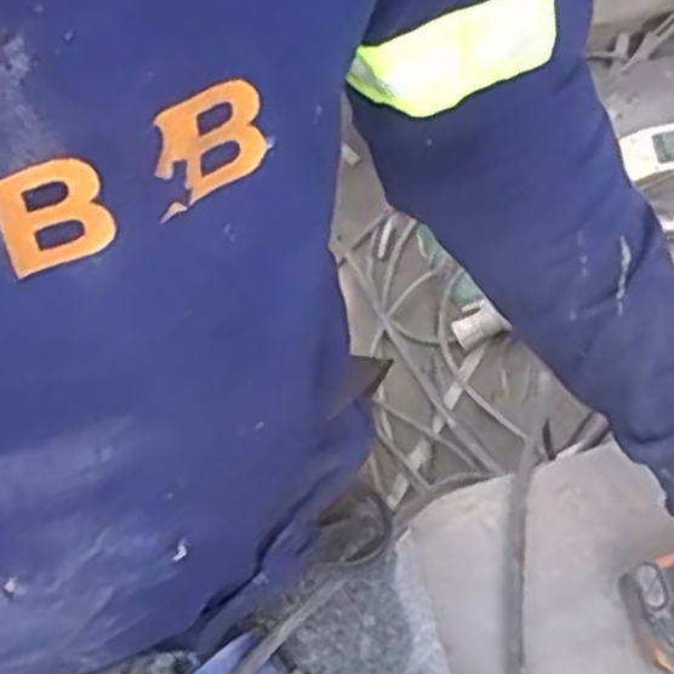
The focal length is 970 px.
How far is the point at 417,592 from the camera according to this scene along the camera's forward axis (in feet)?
1.848

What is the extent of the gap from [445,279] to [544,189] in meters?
0.994

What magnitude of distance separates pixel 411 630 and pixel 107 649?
19.3 cm

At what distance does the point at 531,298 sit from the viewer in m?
0.447

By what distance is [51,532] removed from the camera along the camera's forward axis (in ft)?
1.063

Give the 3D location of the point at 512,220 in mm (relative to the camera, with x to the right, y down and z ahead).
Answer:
(78, -52, 425)

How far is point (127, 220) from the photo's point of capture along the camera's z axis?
0.234 metres

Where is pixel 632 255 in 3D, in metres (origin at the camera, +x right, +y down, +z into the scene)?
(0.134, -0.037, 0.432)

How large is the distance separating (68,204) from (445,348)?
117.7 cm

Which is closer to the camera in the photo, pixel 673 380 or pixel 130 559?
pixel 130 559

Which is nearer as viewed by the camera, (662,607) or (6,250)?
(6,250)

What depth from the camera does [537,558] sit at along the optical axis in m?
0.597

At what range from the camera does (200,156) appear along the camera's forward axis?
0.779ft

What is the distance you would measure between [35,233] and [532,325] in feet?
0.929

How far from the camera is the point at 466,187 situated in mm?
420

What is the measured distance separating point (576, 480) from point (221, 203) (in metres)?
0.429

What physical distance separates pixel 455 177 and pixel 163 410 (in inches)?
7.13

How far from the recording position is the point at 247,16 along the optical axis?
0.225 metres

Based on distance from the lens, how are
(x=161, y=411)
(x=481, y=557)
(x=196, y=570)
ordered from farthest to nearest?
(x=481, y=557) > (x=196, y=570) > (x=161, y=411)

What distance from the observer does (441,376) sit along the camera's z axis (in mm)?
1367

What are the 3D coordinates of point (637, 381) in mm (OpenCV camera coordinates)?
(139, 21, 441)

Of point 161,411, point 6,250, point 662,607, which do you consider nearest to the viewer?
point 6,250
